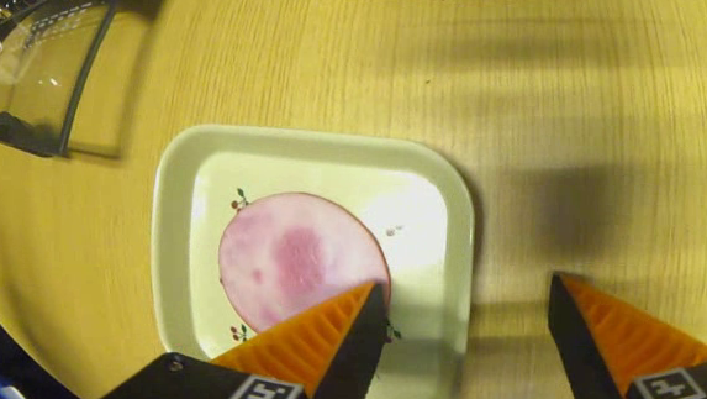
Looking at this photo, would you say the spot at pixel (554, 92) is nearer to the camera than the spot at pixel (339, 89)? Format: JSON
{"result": true}
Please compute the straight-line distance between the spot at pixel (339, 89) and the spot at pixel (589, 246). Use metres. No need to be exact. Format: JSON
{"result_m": 0.13}
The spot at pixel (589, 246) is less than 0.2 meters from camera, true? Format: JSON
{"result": true}
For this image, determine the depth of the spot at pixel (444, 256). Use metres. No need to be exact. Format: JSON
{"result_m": 0.15}
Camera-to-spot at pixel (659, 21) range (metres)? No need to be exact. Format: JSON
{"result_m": 0.12}
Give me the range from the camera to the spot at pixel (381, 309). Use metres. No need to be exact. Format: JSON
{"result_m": 0.15}
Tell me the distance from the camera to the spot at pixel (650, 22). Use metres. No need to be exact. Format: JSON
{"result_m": 0.12}
